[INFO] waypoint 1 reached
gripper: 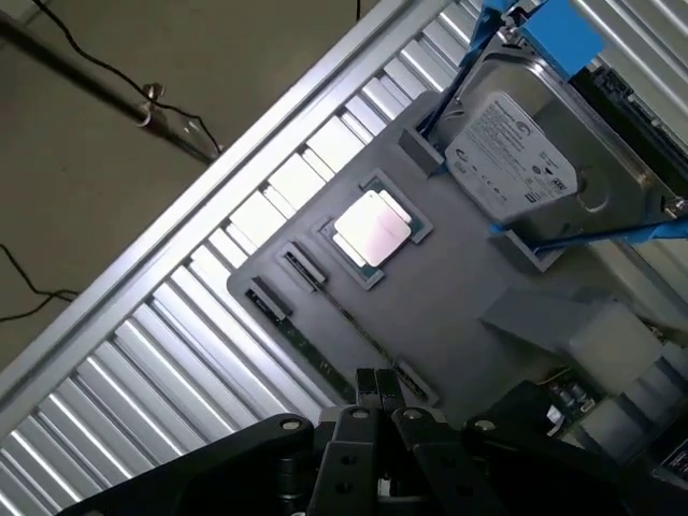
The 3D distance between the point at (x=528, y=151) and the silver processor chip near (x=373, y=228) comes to 12 cm.
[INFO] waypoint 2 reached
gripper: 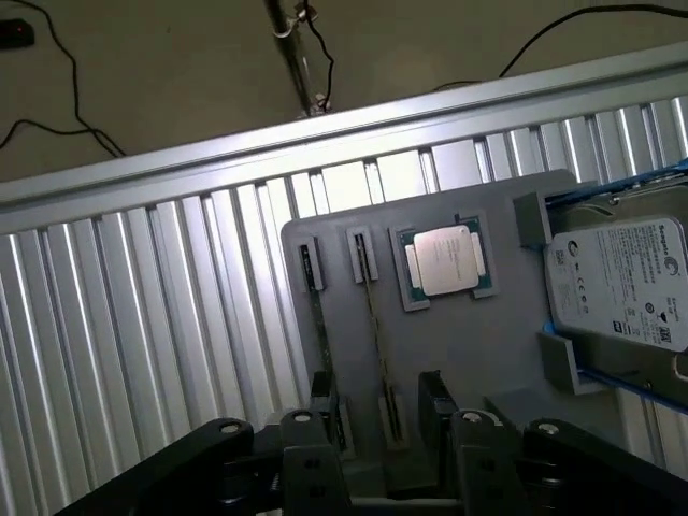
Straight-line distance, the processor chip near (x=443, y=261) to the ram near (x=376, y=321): 6 cm.
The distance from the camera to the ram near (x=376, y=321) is 29 cm.
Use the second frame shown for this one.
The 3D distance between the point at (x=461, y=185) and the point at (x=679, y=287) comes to 15 cm.
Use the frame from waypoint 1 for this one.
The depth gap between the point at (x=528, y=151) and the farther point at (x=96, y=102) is 102 cm.
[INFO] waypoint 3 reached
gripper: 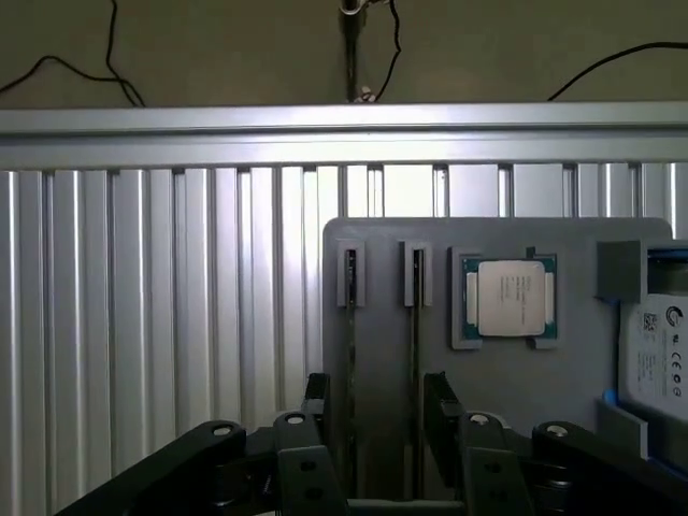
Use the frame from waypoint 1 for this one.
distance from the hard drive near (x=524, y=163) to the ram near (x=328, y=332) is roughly 17 cm
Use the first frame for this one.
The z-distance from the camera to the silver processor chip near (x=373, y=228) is 29 cm.
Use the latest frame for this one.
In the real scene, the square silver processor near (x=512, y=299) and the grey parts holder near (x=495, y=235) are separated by 4 cm, point to point.
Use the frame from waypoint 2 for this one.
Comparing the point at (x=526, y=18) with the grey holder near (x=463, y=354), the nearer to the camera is the grey holder near (x=463, y=354).
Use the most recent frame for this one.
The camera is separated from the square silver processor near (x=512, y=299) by 23 cm.
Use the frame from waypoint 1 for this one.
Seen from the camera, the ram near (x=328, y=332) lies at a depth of 30 cm.
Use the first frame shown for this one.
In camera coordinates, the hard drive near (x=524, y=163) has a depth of 21 cm.
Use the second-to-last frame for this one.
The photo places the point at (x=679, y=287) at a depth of 17 cm.
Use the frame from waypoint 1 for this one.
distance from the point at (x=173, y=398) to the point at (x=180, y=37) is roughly 120 cm
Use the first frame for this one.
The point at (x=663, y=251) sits 31 cm from the camera.
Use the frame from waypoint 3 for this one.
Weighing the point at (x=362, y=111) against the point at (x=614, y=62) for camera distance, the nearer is the point at (x=362, y=111).
